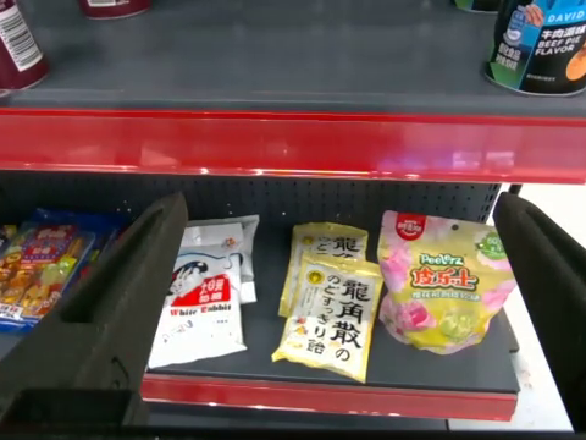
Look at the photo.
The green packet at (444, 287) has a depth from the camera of 0.504 metres.
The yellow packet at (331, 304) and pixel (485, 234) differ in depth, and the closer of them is pixel (485, 234).
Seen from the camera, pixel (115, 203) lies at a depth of 0.760 metres.
